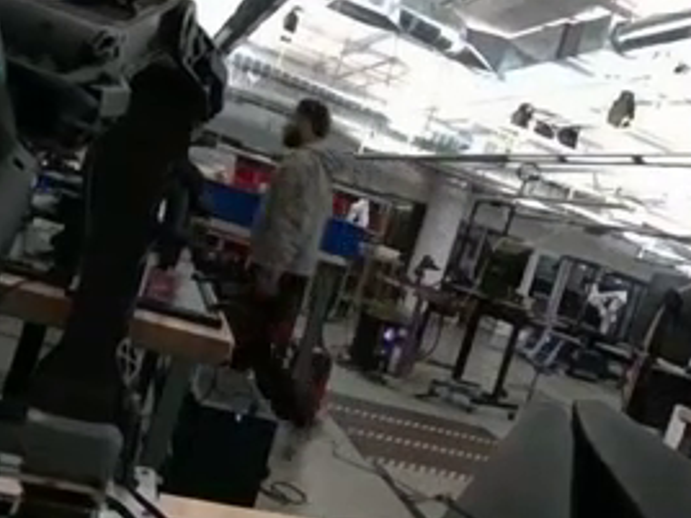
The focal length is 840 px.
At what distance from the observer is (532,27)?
18.202 feet

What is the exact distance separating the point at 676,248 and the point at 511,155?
1.310 meters

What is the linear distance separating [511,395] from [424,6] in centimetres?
267.2

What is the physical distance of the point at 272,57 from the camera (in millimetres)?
6058

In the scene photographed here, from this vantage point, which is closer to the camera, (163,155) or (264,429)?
(163,155)

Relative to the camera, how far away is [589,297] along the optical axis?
550.6 cm

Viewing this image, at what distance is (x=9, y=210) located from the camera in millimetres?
344

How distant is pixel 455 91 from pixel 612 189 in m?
1.295

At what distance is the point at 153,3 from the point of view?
54.1 cm

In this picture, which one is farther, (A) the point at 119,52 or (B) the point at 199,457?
(B) the point at 199,457

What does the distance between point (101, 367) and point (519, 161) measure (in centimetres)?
533.8

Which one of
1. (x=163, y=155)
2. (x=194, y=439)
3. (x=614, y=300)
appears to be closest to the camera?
(x=163, y=155)

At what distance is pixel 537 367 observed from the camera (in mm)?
5532

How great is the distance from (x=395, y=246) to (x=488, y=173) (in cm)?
83.4

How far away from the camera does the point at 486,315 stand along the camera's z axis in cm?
569.0

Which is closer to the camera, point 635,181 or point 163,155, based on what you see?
point 163,155

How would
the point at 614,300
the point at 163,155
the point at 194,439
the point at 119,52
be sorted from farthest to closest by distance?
the point at 614,300 > the point at 194,439 > the point at 163,155 > the point at 119,52

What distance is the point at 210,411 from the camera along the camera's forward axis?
98.52 inches

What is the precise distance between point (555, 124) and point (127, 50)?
217.25 inches

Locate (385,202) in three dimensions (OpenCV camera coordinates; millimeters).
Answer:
(305, -400, 5996)

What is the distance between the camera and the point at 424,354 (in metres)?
5.766

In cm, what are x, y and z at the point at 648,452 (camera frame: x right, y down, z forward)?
(3.1, 2.0, 8.2)

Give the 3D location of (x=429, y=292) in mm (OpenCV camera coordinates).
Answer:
(601, 237, 5816)
